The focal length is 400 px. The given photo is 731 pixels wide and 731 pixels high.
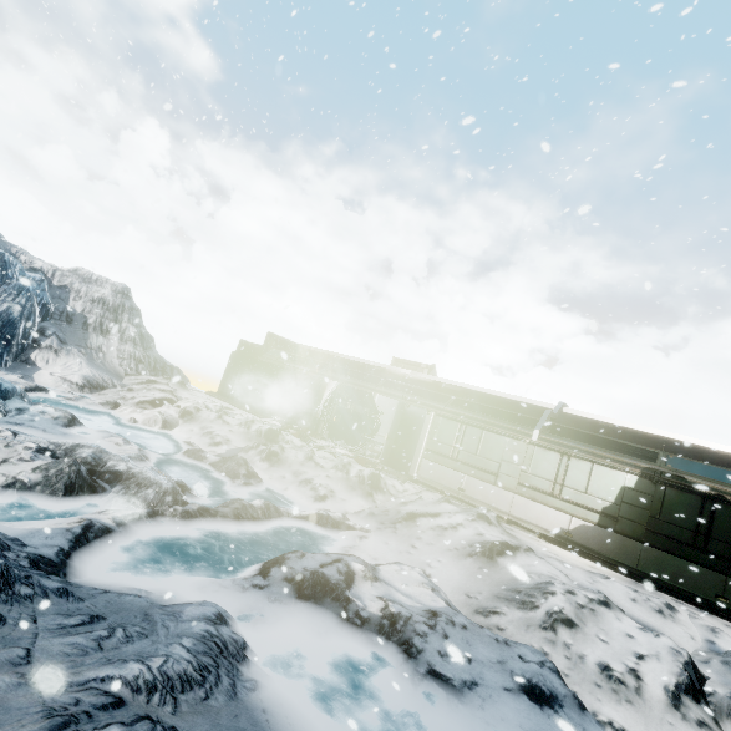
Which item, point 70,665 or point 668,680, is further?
point 668,680

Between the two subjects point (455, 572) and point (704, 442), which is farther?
point (704, 442)

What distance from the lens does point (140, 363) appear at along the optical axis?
22491 millimetres

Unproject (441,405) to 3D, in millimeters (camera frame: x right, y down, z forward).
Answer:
(3158, 1674, 16531)

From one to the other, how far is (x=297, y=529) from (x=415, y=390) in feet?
46.3

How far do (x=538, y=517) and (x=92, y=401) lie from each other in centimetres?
1676

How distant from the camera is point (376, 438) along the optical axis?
16676 mm

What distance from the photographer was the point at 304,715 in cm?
442

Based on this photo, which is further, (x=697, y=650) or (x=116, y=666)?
(x=697, y=650)

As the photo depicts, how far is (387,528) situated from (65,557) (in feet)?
23.6

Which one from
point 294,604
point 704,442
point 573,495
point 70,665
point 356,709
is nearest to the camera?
point 70,665

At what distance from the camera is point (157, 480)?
8.47 meters

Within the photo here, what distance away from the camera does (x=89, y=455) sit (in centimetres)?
861

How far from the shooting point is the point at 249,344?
25.5 meters

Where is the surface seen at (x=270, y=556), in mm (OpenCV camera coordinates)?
(-1951, 3952, 8304)

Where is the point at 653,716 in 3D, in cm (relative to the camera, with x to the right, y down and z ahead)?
(429, 523, 602)

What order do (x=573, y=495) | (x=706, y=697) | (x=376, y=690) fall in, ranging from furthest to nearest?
(x=573, y=495) > (x=706, y=697) > (x=376, y=690)

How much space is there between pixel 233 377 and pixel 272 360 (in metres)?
2.88

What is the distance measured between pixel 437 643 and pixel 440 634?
0.20 meters

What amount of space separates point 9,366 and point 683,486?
2463 centimetres

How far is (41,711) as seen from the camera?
269 centimetres

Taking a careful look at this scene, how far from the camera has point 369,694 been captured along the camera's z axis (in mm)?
5200

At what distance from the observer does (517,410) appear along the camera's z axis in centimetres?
1640
